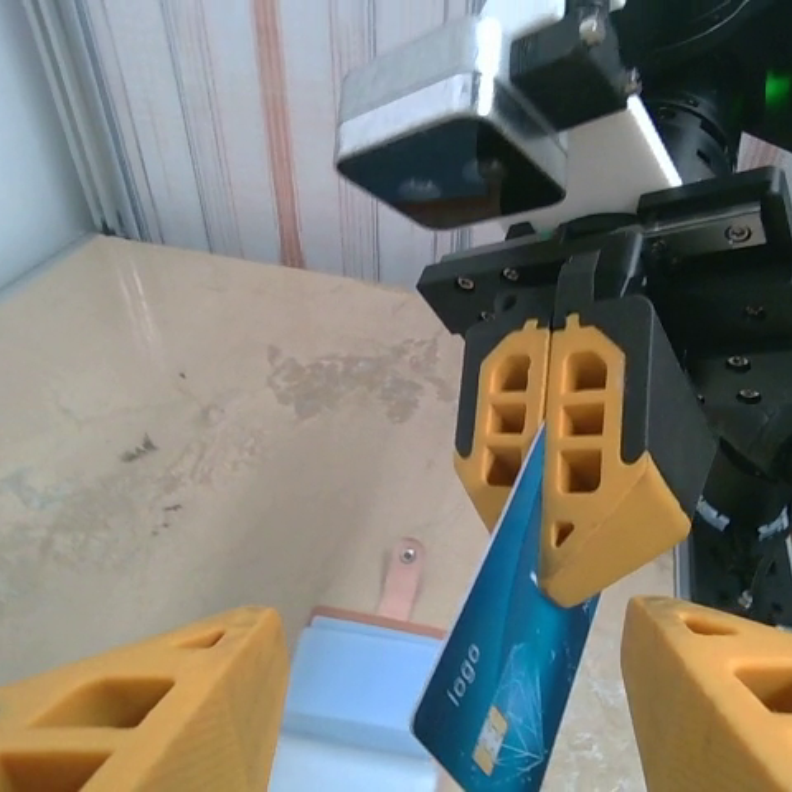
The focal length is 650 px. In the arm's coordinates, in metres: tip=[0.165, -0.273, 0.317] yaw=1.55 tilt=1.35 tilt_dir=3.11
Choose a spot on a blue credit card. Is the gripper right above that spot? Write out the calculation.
Blue credit card: at (487, 718)
Spot straight below the gripper: (440, 738)
Gap right in the image ~ 0.010 m
Gap up in the image ~ 0.008 m
Image right, in the arm's axes = (cos(yaw), sin(yaw)) = (cos(1.55), sin(1.55)) = (0.021, 1.000)
Image up, in the arm's axes = (-sin(yaw), cos(yaw)) = (-1.000, 0.021)
Move = gap right * image right + gap up * image up = 0.010 * (0.021, 1.000) + 0.008 * (-1.000, 0.021) = (-0.008, 0.010) m
New position = tip + move = (0.165, -0.273) + (-0.008, 0.010) = (0.157, -0.263) m
Distance to move = sqrt((-0.008)**2 + 0.010**2) = 0.013 m
Lined up (within 0.02 m)? 0.013 < 0.02, so yes
